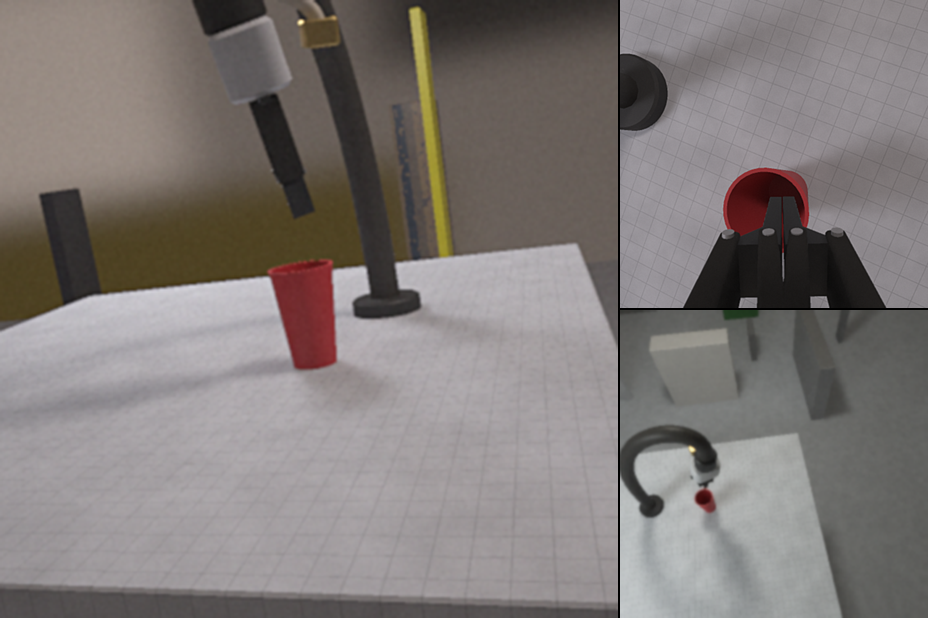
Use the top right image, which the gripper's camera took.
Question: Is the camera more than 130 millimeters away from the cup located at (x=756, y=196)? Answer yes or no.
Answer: Yes.

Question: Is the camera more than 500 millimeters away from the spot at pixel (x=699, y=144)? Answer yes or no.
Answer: No.

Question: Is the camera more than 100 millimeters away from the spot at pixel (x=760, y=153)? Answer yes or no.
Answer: Yes.

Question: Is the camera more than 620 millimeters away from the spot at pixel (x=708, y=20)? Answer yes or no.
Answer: No.

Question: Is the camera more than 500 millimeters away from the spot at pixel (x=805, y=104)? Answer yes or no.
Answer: No.

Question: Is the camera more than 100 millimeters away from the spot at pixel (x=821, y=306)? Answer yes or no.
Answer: Yes.

